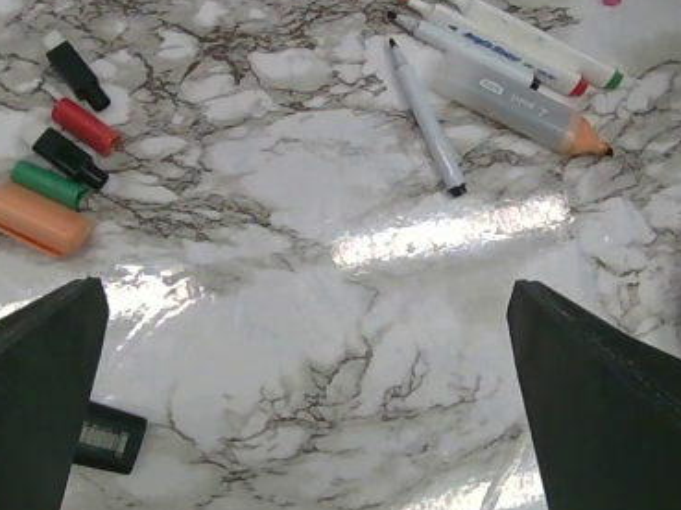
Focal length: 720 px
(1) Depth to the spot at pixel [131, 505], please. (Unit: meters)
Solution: 0.312 m.
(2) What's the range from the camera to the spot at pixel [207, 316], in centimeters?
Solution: 32.9 cm.
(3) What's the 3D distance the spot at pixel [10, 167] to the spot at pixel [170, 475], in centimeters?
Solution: 15.4 cm.
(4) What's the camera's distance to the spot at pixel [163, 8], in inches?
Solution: 13.6 in.
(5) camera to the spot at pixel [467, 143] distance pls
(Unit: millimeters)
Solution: 369 mm.
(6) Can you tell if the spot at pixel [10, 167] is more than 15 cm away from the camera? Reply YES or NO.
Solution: YES.
